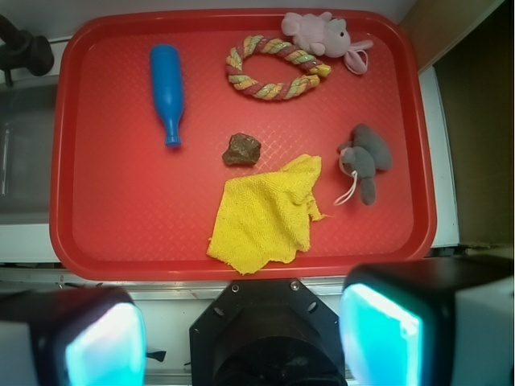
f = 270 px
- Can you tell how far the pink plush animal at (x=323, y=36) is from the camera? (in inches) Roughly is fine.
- 12 in
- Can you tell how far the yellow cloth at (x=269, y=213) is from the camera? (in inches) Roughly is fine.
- 11 in
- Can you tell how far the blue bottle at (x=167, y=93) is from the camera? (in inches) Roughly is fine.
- 11 in
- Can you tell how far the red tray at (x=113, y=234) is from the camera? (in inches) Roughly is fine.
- 11 in
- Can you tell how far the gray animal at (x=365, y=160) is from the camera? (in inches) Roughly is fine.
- 10 in
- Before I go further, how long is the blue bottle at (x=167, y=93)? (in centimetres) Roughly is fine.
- 11 cm
